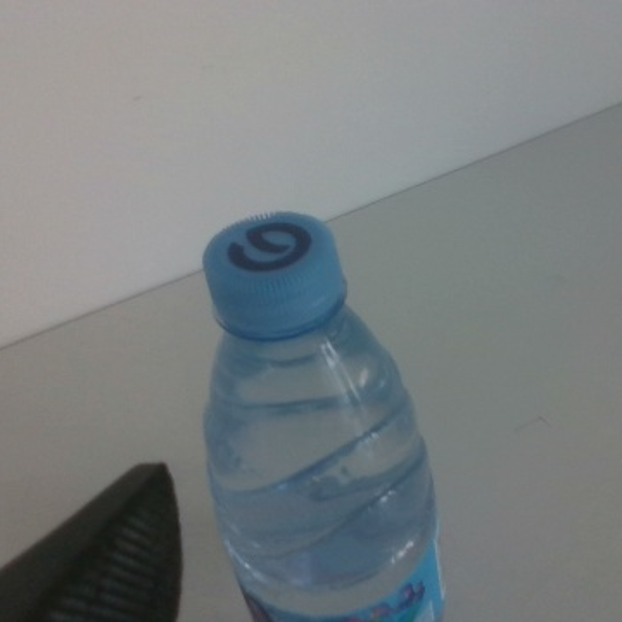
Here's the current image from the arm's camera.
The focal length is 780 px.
Question: left/right distance from the fingertips to the bottle
(Unit: mm) Return JSON. Count right as positive.
Answer: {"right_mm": -26}

Question: Would the bottle remain out ahead of the end effector after it moves 40 mm forward? Return JSON.
Answer: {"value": true}

